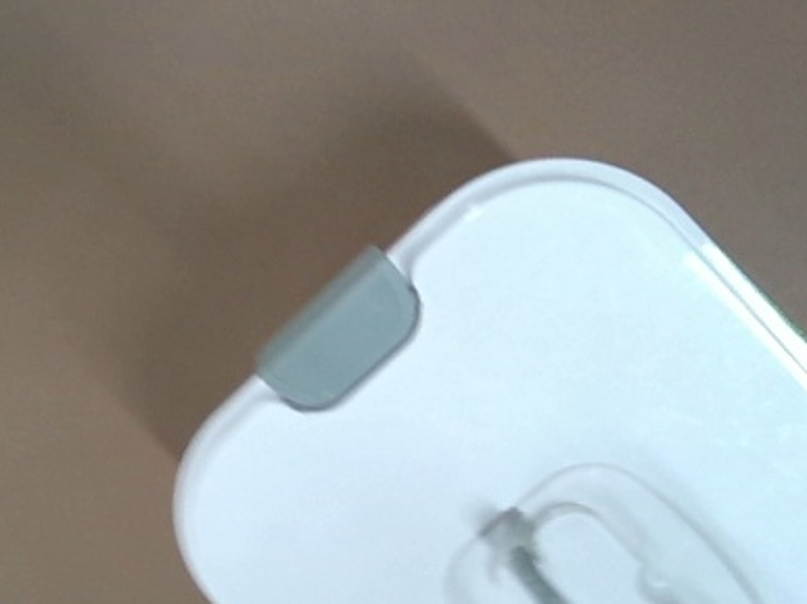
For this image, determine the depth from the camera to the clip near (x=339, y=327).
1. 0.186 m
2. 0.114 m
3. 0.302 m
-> 3
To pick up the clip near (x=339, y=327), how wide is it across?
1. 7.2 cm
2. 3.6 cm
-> 2
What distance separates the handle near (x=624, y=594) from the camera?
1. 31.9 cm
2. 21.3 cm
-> 1
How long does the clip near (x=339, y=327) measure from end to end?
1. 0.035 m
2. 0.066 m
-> 2
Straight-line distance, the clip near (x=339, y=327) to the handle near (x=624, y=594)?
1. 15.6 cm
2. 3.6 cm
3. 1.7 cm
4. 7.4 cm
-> 1
